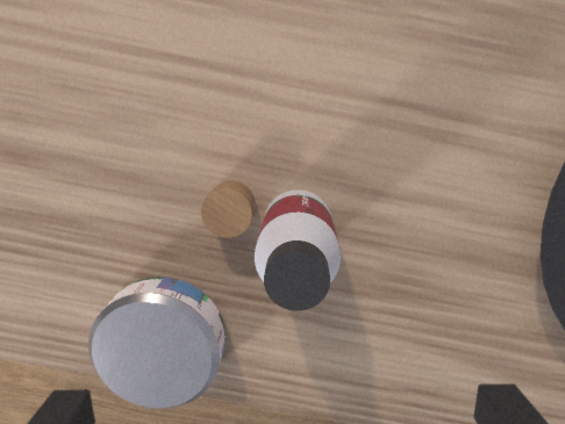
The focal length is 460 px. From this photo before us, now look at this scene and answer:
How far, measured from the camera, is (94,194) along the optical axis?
0.974 feet

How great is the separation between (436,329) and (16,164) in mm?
297

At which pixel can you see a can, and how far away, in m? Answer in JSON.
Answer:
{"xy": [158, 343], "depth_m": 0.283}

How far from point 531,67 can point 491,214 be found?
0.087 m

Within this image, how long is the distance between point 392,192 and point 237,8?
14.1 centimetres

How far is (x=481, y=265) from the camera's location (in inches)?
11.80

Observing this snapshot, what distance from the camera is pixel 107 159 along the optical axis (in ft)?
0.955

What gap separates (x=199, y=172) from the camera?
0.291 metres

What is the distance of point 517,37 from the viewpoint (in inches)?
10.45

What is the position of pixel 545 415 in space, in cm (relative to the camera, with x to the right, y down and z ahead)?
(19.1, 14.7, 32.7)

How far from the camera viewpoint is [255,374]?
32.7 cm

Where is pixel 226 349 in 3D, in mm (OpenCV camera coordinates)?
(-40, 98, 322)

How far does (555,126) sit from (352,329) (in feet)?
0.583

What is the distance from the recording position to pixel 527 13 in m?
0.262

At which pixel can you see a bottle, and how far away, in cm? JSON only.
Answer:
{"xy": [297, 250], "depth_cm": 20.2}

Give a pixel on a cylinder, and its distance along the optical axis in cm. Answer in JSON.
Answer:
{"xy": [228, 209], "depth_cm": 27.2}

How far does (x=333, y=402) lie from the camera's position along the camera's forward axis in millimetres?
330
